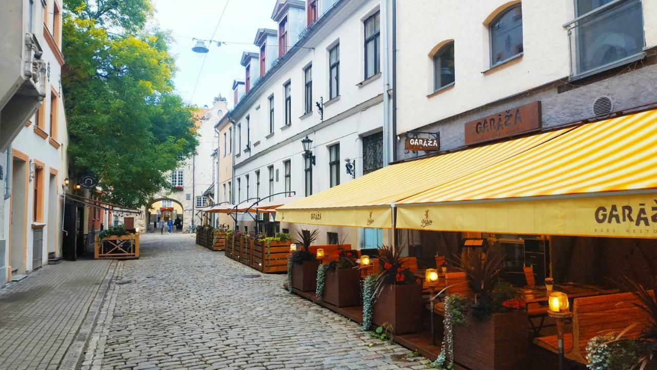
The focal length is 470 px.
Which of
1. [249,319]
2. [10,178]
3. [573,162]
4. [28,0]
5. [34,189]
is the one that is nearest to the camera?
[573,162]

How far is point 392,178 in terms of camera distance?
9148mm

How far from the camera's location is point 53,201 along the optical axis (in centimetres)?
1741

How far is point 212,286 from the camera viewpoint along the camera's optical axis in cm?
1177

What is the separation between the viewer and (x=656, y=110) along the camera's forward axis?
5598 millimetres

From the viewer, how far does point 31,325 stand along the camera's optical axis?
7.54 metres

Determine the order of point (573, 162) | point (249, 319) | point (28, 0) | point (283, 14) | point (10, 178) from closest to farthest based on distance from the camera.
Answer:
1. point (573, 162)
2. point (249, 319)
3. point (28, 0)
4. point (10, 178)
5. point (283, 14)

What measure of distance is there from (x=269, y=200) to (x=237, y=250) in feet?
10.9

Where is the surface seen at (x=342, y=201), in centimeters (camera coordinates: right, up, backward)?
(25, -28, -833)

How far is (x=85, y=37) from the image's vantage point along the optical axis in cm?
1931

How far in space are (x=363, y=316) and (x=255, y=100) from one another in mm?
18693

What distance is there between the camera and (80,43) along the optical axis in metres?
19.1

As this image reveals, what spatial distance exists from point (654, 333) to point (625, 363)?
313 mm

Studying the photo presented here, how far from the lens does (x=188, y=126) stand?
2603cm

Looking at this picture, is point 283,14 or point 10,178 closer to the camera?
point 10,178

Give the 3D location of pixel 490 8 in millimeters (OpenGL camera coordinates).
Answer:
(3004, 3261, -8758)

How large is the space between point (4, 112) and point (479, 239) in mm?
10854

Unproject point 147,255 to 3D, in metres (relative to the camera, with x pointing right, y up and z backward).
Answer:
(-8.14, -3.14, -21.23)

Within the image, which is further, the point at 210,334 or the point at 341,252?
the point at 341,252

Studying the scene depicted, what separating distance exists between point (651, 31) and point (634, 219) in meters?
3.73

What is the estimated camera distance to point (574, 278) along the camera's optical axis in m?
7.90

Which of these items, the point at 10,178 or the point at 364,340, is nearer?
the point at 364,340

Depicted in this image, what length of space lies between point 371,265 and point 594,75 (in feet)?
15.9
